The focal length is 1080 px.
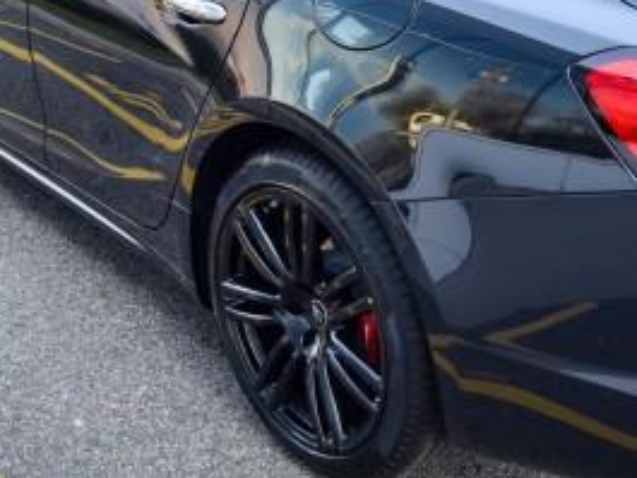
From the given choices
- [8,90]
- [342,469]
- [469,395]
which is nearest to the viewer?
[469,395]

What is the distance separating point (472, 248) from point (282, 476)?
87 cm

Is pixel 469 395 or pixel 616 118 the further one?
pixel 469 395

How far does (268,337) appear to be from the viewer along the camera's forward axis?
8.65ft

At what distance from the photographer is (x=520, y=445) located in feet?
6.62

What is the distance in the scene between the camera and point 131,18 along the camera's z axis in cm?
271

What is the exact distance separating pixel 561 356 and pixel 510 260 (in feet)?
0.62

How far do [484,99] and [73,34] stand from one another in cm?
149

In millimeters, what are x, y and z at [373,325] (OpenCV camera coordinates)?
(116, 176, 2261)

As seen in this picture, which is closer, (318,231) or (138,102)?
(318,231)

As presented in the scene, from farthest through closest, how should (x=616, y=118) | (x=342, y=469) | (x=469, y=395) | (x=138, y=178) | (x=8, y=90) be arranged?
(x=8, y=90)
(x=138, y=178)
(x=342, y=469)
(x=469, y=395)
(x=616, y=118)

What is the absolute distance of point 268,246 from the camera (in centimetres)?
245

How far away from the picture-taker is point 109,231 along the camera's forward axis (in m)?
3.09

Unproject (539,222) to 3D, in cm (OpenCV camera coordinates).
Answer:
(37, -3, 182)

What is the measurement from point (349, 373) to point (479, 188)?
0.62 m

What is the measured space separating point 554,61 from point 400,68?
0.33 metres

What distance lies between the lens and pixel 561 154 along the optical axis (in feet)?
5.80

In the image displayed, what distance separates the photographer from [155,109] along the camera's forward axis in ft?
8.86

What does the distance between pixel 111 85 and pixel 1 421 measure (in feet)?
2.82

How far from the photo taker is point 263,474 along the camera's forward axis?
2.54 meters

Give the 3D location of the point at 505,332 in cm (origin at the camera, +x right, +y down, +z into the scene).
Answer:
(33, 17, 192)

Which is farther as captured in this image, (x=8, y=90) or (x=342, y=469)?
(x=8, y=90)

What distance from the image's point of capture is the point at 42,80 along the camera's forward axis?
3221mm
